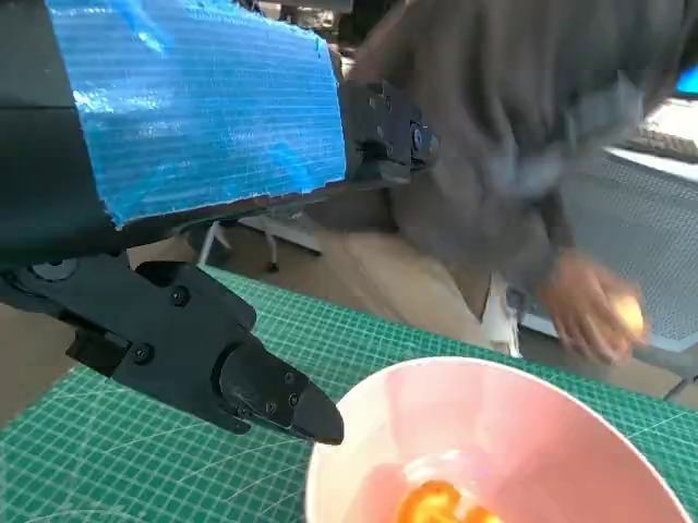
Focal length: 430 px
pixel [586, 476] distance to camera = 26 cm
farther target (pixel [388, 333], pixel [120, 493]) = pixel [388, 333]
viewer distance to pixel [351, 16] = 158 cm
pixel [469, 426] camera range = 31 cm
